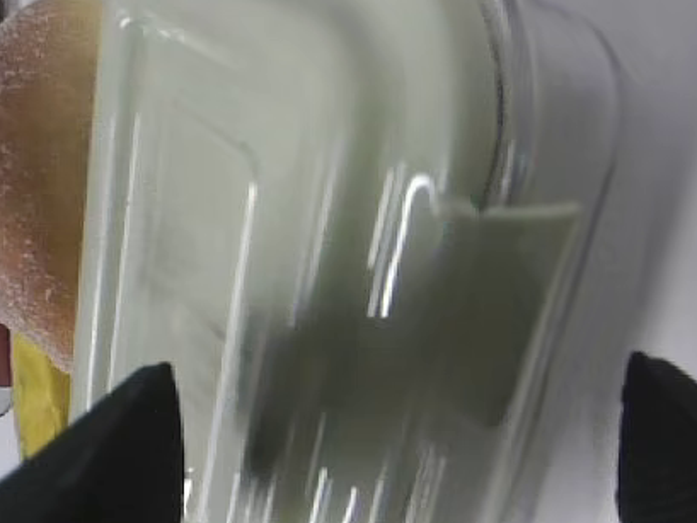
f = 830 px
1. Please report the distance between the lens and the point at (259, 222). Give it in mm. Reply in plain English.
Looks like 121 millimetres.
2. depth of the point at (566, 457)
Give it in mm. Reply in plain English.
I'd estimate 155 millimetres.
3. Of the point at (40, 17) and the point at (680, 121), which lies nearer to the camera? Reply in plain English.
The point at (680, 121) is in front.
